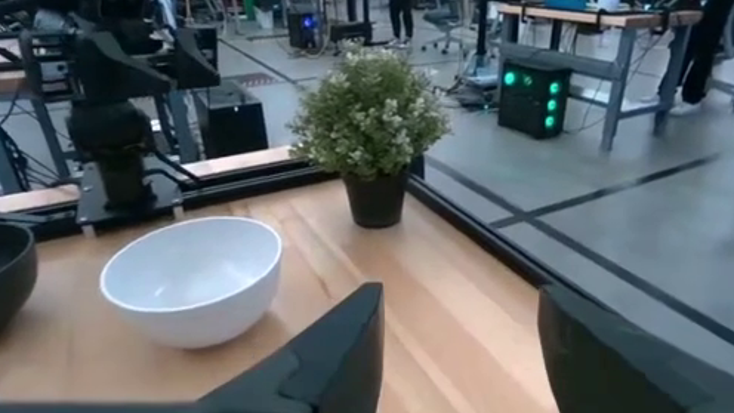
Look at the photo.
[INFO] the white bowl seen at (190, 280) horizontal side vs hand: left
[INFO] lateral correction for the small green potted plant seen at (370, 122): left
